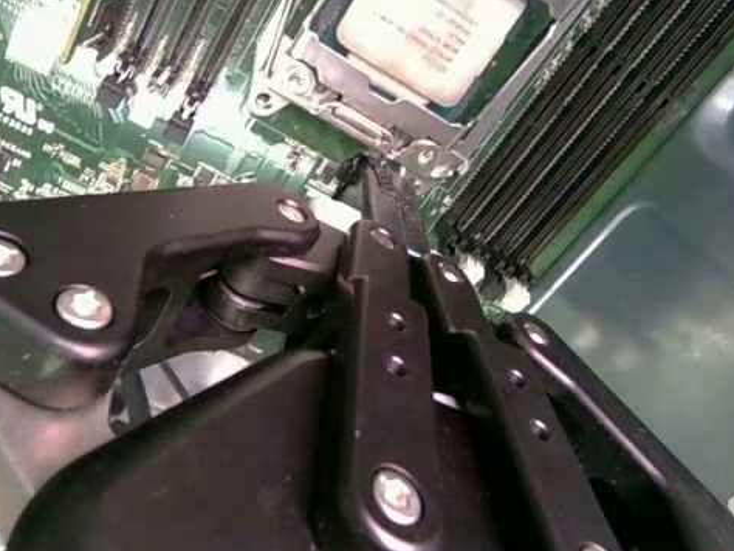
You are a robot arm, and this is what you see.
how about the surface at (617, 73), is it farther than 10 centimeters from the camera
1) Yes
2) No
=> 1
